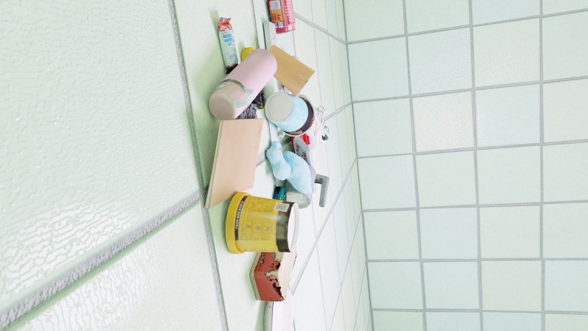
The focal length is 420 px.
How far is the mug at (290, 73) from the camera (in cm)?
102.9
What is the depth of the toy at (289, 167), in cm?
108.4
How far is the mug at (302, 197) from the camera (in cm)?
116.7
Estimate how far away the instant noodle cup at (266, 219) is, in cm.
79.5
